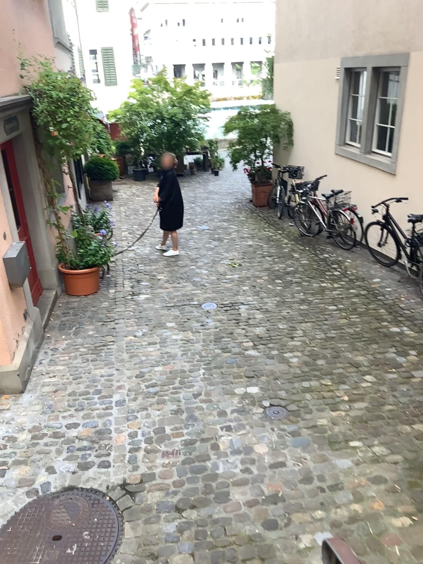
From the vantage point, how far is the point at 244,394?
383 cm

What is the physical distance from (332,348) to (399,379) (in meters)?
0.71

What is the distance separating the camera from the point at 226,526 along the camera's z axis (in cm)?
266

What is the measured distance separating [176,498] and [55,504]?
740 mm

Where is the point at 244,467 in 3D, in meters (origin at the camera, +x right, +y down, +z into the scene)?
(0.22, 1.25, 3.08)

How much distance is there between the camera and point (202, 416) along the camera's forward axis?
141 inches

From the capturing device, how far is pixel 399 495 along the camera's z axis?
9.22 ft

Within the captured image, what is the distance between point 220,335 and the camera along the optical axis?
4832 mm

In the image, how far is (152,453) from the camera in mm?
3232

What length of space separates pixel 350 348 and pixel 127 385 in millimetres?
2113

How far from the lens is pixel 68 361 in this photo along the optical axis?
4.38 meters

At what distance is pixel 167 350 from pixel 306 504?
2.13 meters

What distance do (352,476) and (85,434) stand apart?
1.87 meters

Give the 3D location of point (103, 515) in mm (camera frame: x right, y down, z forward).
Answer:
(-633, 1419, 2781)

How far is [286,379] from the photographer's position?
13.2ft

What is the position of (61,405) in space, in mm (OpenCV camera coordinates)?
(-1187, 1033, 3746)

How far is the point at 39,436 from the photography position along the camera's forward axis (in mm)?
3418
